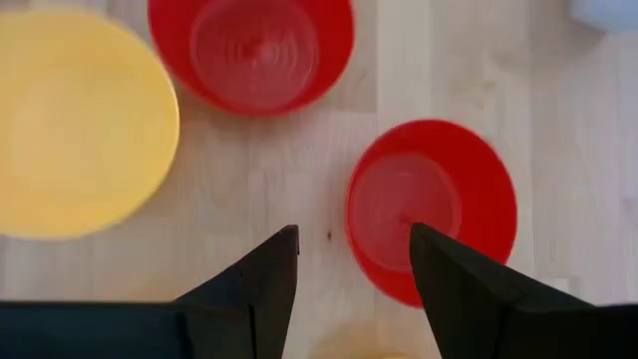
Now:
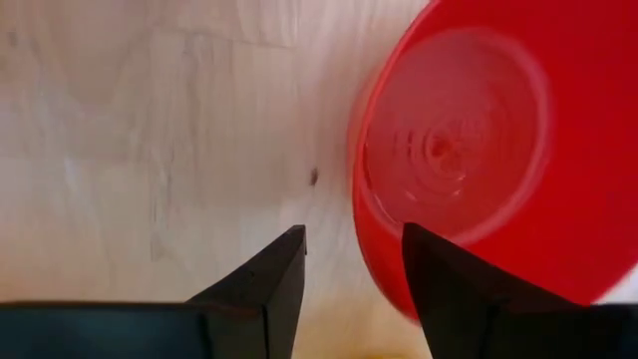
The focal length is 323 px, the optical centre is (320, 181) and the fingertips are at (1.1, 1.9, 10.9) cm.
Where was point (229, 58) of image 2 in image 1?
[283, 179]
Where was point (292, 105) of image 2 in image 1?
[314, 200]
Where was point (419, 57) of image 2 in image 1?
[377, 170]
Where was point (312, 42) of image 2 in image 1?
[321, 168]
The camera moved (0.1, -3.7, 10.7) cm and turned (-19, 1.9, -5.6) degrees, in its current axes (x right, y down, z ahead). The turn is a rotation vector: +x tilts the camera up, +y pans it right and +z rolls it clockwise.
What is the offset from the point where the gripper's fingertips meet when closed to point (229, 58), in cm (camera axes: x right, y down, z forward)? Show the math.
Match in image 1: (283, 179)
Lens distortion: small
Corrected for the turn = (283, 179) rotated by (19, -1.9, 5.6) degrees = (275, 63)
Parallax in x = 275 - 229 = 46 px
Pixels from centre = 275 - 320 = -45 px
Depth = (focal length * move right - pixels from centre * move ahead) / parallax = (323 * 0.1 - (-45) * 10.7) / 46 = (32.3 - (-481.5)) / 46 = 513.8 / 46 = 11.2 cm
Right of the camera = (x - centre x) * depth / focal length = (229 - 320) * 11.2 / 323 = -3.2 cm
Down from the camera = (y - centre y) * depth / focal length = (58 - 181) * 11.2 / 323 = -4.3 cm
From the fingertips = (right, down, depth) - fingertips = (-3.2, -4.3, 11.2) - (1.1, 1.9, 10.9) = (-4.3, -6.2, 0.3) cm
Would closing now pinch that exact spot? no
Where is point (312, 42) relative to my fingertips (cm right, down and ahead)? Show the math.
Match in image 1: (321, 168)
Lens distortion: small
Corrected for the turn = (321, 168) rotated by (19, -1.9, 5.6) degrees = (317, 55)
Parallax in y = 55 - 42 = 13 px
Pixels from centre = 55 - 181 = -126 px
Depth = (focal length * move down - pixels from centre * move ahead) / parallax = (323 * (-3.7) - (-126) * 10.7) / 13 = (-1195.1 - (-1348.2)) / 13 = 153.1 / 13 = 11.8 cm
Right of the camera = (x - centre x) * depth / focal length = (312 - 320) * 11.8 / 323 = -0.3 cm
Down from the camera = (y - centre y) * depth / focal length = (42 - 181) * 11.8 / 323 = -5.1 cm
From the fingertips = (right, down, depth) - fingertips = (-0.3, -5.1, 11.8) - (1.1, 1.9, 10.9) = (-1.4, -7.0, 0.9) cm
Would closing now pinch that exact spot? no
